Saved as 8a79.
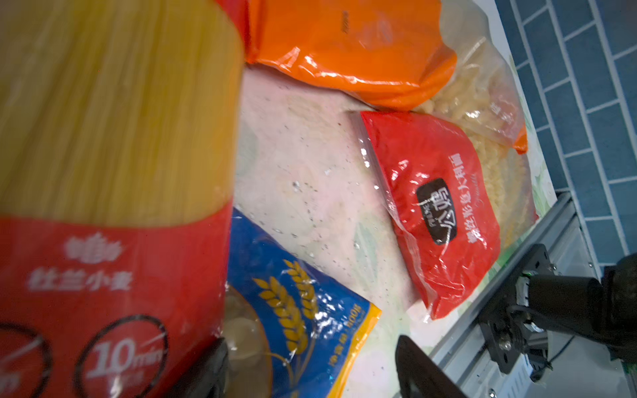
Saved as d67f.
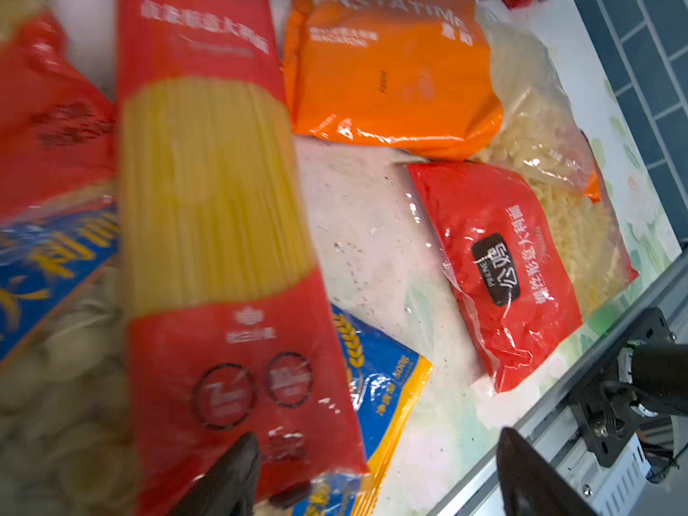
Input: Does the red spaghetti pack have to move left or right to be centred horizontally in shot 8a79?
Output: left
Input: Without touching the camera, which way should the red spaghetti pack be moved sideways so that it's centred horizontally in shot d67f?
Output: left
